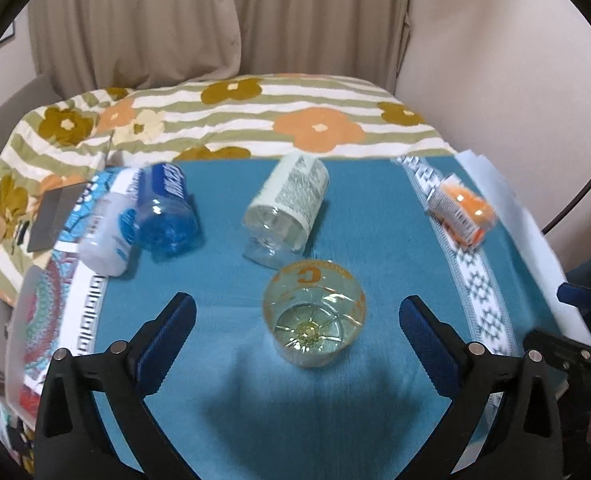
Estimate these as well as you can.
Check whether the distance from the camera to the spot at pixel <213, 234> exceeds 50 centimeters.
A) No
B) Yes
A)
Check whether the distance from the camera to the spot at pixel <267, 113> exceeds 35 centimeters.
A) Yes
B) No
A)
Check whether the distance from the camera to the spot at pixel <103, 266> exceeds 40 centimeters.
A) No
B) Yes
A)
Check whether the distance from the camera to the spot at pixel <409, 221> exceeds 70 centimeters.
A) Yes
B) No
B)
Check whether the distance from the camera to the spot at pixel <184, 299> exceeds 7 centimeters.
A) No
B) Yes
B)
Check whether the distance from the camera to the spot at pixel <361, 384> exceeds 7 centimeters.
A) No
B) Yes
B)
